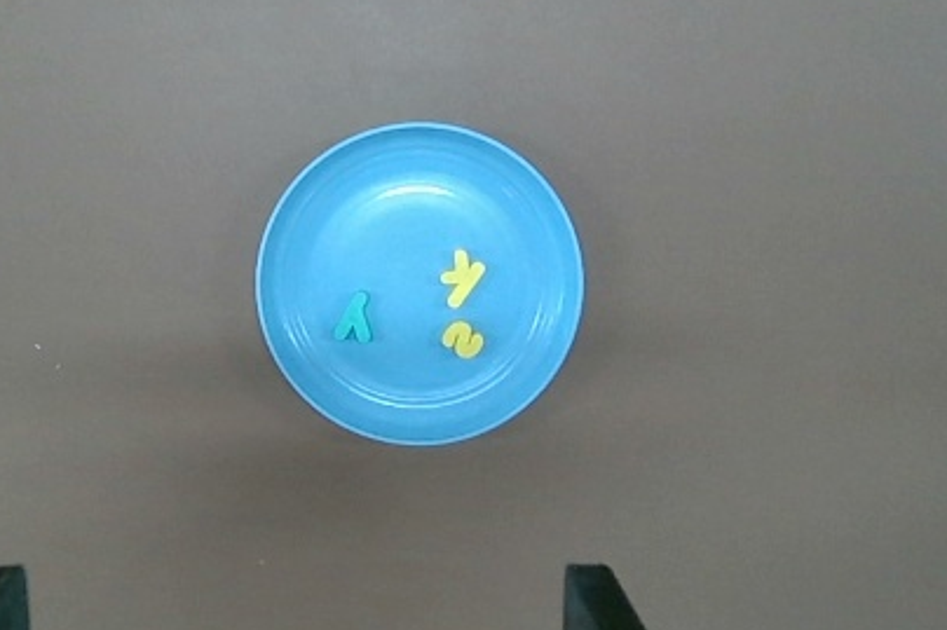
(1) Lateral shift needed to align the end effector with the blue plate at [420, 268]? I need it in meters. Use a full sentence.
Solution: The arm's lateral step to align the jaws with the blue plate at [420, 268] is 0.049 m right.
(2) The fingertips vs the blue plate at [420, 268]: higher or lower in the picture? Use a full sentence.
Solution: In the picture, the fingertips appear lower than the blue plate at [420, 268].
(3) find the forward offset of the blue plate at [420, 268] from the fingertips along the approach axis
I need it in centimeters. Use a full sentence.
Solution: Counting only the direction the gripper points, the blue plate at [420, 268] is ahead of the jaw tips by 40.4 cm.
